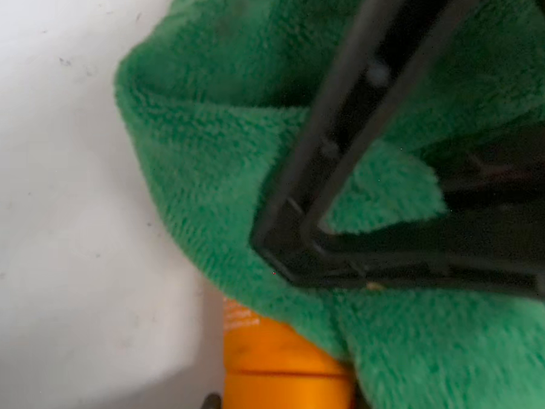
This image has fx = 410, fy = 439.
### From this vantage point, how far off is point (20, 151), in millimetres? Digits only.
110

### Measure how far point (20, 151) and point (88, 210) are from each other. Measure in millimetres. Digits only.
25

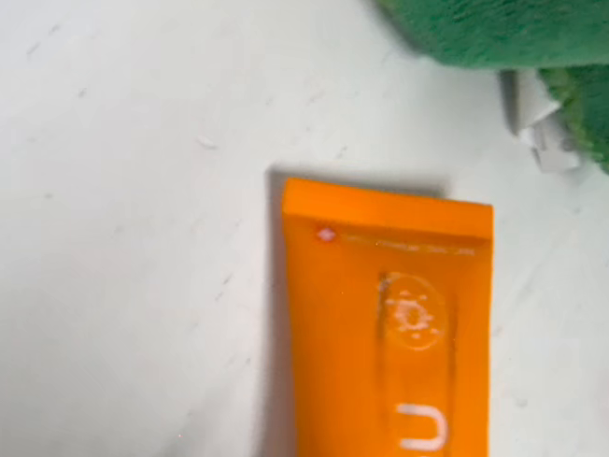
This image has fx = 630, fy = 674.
### From this vantage point, how far off is point (579, 410), in millimetres? Digits only.
155

### Measure how far point (579, 410) and point (30, 219) are from each other. Measure in millimetres. Digits only.
128

